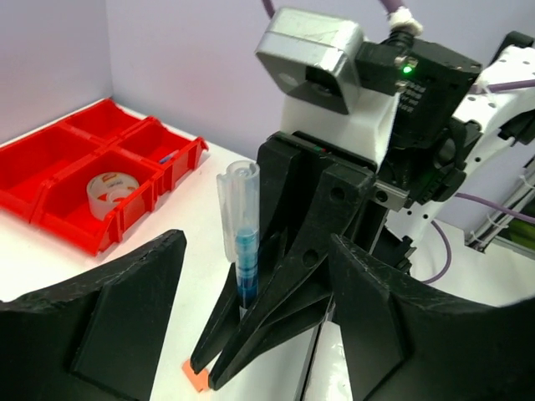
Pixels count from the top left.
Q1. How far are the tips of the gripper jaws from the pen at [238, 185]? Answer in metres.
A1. 0.045 metres

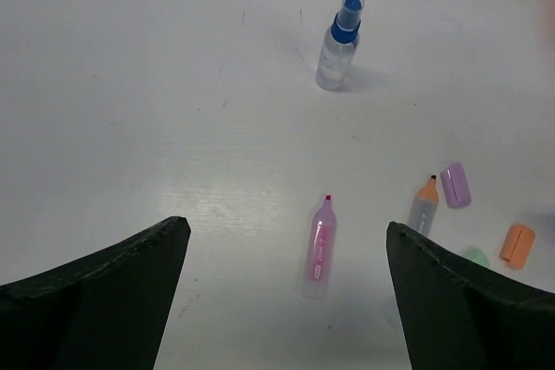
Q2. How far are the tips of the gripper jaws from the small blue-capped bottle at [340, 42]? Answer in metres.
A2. 0.217 metres

